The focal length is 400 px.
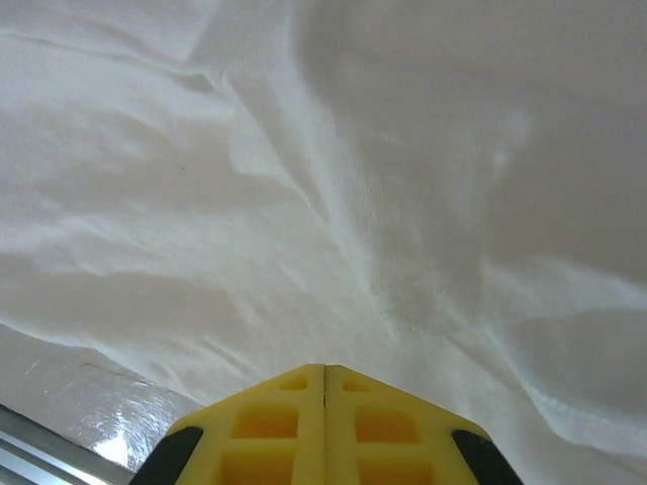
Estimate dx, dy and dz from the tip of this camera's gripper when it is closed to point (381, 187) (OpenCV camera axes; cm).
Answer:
(1.5, -4.9, 1.5)

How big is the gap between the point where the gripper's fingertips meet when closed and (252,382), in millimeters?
70

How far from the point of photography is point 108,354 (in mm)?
179

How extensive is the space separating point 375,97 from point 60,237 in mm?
138

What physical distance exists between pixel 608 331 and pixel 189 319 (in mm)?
136

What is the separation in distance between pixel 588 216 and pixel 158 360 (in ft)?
0.536

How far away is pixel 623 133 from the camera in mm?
87

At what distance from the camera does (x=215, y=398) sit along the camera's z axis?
0.166m

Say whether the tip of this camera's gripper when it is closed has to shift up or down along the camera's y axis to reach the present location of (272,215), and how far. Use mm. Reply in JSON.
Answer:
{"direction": "up", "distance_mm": 42}

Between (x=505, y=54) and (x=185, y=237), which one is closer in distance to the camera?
(x=505, y=54)

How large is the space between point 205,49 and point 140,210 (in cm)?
6.1

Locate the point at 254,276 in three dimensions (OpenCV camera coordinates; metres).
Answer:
(-0.023, 0.011, 0.135)

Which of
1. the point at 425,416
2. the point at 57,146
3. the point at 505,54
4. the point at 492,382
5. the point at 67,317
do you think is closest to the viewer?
the point at 425,416

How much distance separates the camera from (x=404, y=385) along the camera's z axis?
0.430 feet

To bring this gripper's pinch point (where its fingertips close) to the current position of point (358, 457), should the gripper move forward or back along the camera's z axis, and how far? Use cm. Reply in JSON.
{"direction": "back", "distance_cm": 3.6}

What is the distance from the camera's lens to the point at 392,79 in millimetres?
98

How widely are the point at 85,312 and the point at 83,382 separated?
0.046 metres

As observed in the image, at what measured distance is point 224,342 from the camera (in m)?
0.151

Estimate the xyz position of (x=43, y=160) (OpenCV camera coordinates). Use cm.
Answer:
(-10.3, -3.1, 14.6)

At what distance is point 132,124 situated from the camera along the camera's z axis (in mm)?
127

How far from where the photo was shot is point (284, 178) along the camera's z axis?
0.117 metres

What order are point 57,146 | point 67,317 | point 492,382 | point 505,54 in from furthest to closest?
point 67,317 → point 57,146 → point 492,382 → point 505,54

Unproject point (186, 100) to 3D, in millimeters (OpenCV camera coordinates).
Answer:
(-40, -42, 118)

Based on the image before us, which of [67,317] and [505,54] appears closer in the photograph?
[505,54]

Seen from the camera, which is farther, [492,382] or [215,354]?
[215,354]

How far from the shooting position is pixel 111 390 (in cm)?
18.9

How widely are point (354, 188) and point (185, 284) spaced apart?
0.076 meters
